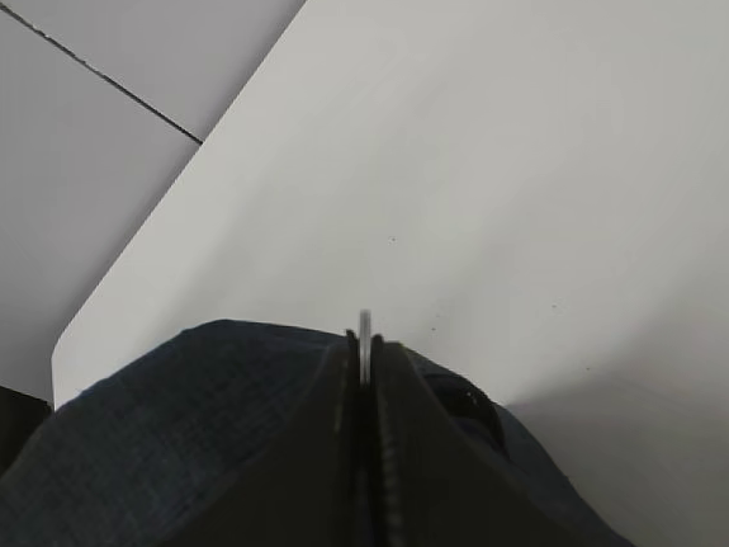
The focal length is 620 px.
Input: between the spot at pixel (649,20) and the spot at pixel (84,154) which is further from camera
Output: the spot at pixel (84,154)
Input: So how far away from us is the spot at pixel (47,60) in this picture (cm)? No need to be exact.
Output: I'd estimate 68 centimeters.
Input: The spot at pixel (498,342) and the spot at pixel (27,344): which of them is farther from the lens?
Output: The spot at pixel (27,344) is farther.
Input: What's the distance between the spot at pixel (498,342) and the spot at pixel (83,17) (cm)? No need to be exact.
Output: Approximately 60 centimeters.
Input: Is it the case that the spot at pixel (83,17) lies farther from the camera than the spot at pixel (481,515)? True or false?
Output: True
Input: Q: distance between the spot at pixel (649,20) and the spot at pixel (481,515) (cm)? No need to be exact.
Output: approx 36 centimeters
